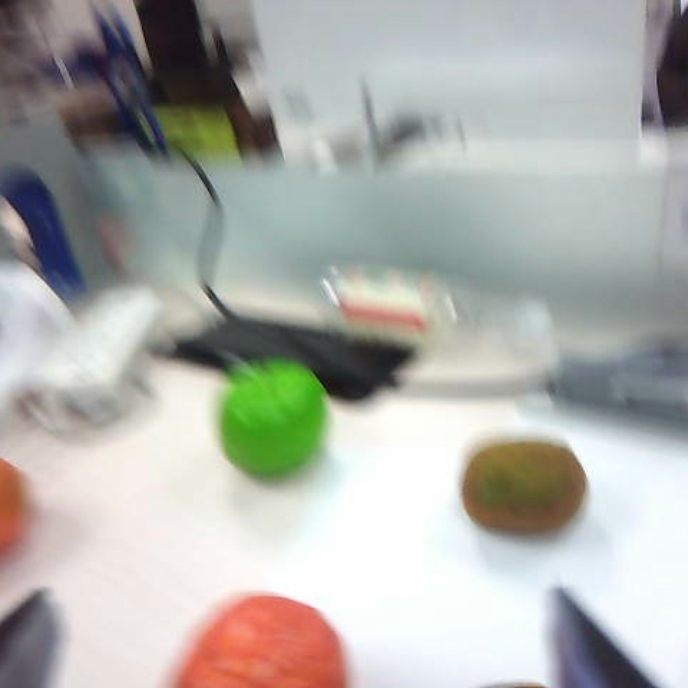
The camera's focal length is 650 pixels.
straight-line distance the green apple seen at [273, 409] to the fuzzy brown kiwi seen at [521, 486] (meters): 0.16
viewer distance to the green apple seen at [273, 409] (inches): 16
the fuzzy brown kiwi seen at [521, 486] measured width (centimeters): 7
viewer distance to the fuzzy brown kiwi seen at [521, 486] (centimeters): 35
